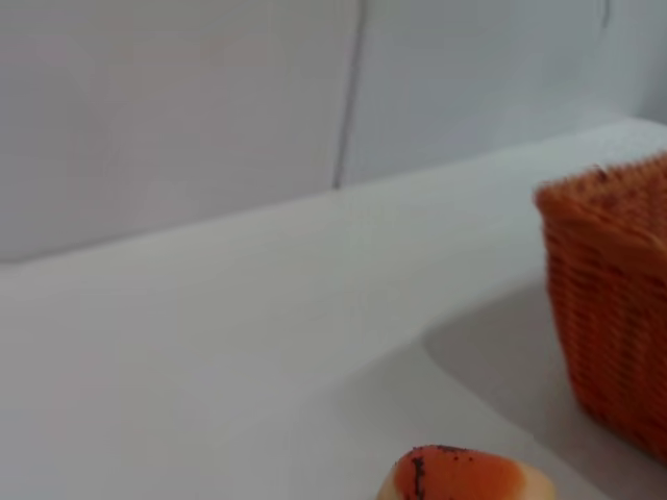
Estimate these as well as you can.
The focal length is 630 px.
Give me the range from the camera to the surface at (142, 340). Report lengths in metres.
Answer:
The depth is 0.390 metres.
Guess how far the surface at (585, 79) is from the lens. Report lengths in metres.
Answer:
0.790 metres from the camera.
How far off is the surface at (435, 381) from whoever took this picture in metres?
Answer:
Estimated at 0.388 metres.
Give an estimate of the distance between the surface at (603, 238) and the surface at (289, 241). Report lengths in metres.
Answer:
About 0.269 metres apart.
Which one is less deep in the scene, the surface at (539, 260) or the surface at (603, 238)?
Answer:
Going with the surface at (603, 238).
